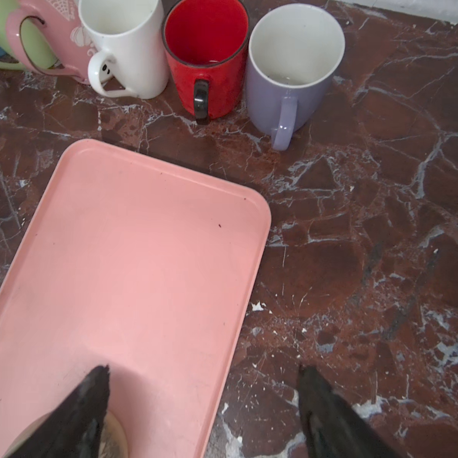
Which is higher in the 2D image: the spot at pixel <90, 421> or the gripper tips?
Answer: The gripper tips.
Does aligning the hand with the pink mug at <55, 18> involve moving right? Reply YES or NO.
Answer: NO.
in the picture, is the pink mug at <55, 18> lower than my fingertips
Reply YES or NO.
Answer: NO.
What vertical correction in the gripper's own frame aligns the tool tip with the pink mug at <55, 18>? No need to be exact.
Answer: 15cm up.
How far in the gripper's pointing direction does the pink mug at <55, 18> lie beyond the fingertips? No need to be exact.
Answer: 27cm.
